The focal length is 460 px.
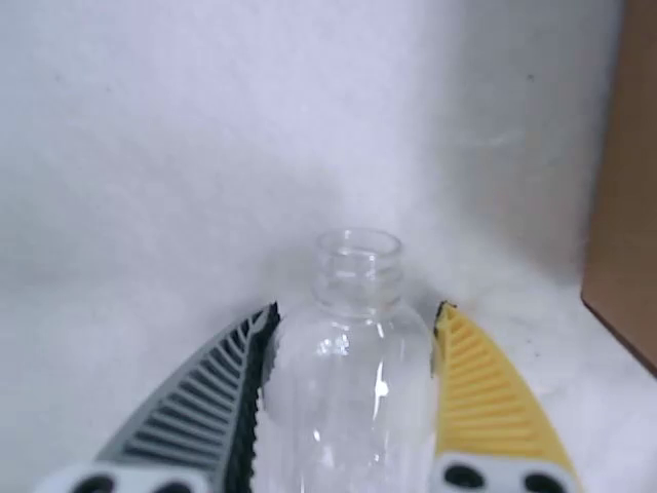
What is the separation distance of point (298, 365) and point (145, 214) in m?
0.057

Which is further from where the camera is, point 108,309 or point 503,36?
point 108,309

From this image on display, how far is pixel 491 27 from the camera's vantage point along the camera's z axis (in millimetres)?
103

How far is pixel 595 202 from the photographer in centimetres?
11.8

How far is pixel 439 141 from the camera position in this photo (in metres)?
0.112

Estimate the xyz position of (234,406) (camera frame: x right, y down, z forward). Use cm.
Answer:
(-1.9, 3.1, 9.2)

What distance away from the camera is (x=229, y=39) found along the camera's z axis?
0.106 metres

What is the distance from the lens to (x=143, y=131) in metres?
0.116

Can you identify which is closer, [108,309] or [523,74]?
[523,74]

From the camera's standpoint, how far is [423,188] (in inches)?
4.68

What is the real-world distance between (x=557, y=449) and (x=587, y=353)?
62mm

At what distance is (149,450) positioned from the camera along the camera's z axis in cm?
8.2

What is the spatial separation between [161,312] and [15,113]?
6.2 cm

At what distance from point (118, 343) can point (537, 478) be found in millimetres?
116

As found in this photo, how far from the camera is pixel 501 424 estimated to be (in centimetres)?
8.8

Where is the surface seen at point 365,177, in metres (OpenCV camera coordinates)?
(0.009, -0.018, 0.118)

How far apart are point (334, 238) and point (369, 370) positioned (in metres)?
0.034

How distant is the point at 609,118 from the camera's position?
110 mm

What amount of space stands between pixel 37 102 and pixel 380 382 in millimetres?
106

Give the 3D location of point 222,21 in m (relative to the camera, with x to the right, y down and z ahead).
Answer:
(-0.024, -0.051, 0.105)
